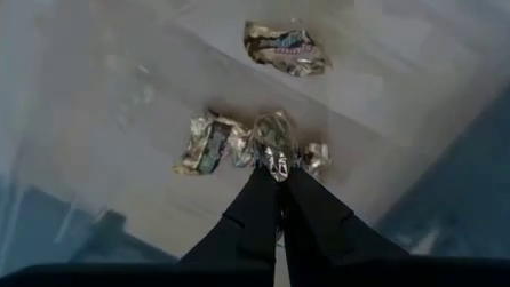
**Question:** How wide must the gripper open to fit around the foil at <283, 49> (millimetres)? Answer in JSON.
**Answer:** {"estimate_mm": 22}

**Question:** Tell me how long the foil at <283, 49> is, end to end. I need it in millimetres. Answer in JSON.
**Answer:** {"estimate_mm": 45}

